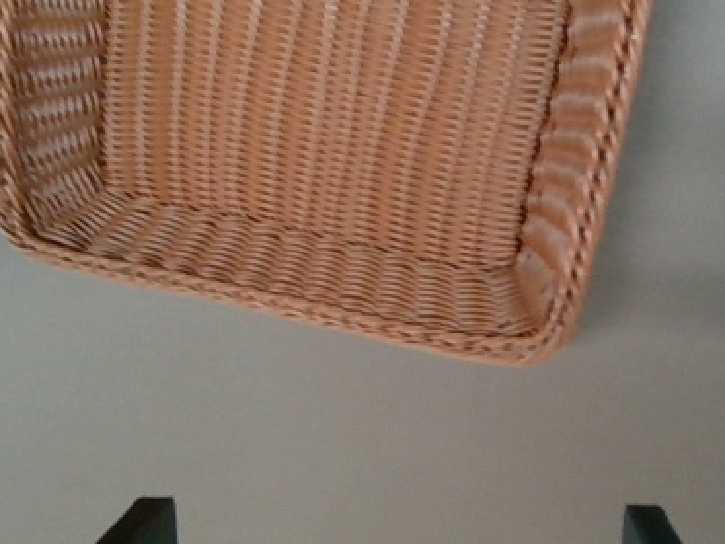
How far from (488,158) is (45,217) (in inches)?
10.54

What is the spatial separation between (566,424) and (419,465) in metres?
0.107

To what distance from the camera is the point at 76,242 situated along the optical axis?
47.1 cm

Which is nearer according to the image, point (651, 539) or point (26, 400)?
point (651, 539)

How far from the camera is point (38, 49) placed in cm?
44.7

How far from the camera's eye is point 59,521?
0.606m

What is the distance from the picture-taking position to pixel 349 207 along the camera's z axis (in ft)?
1.573

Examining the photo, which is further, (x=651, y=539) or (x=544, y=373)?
(x=544, y=373)

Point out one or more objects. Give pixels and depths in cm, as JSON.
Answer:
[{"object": "brown basket", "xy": [324, 78], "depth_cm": 45.7}]

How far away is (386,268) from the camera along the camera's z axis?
0.471 m

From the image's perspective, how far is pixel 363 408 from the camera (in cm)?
52.7

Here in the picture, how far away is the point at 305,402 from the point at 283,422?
0.023 m

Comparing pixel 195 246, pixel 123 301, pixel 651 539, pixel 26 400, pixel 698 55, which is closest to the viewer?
pixel 651 539

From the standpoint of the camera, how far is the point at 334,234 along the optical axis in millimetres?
487

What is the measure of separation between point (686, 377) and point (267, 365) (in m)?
0.281

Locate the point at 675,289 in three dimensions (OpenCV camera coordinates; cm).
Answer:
(19.8, 1.1, 45.9)

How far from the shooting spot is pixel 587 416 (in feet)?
1.625

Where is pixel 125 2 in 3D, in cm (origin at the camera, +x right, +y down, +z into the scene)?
(-14.1, -16.2, 46.8)
